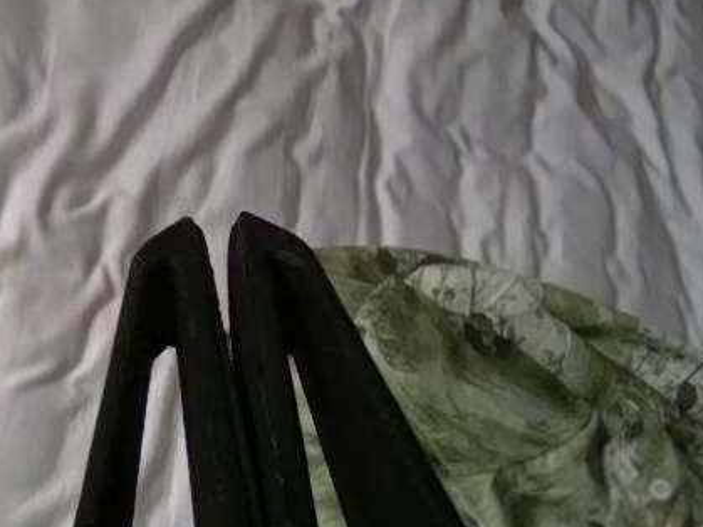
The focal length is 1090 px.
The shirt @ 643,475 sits seven hundred twenty-five millimetres from the camera.
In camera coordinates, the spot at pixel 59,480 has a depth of five hundred seventy millimetres.
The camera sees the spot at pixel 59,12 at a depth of six hundred seventy-five millimetres.
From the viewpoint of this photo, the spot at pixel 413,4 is eight hundred thirty-four millimetres away.
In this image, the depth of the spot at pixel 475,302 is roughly seven hundred eight millimetres.
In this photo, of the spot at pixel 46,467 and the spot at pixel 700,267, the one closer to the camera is the spot at pixel 46,467.
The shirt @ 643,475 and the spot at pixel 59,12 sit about four hundred seventy-one millimetres from each other.
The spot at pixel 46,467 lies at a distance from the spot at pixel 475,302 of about two hundred ninety-one millimetres.
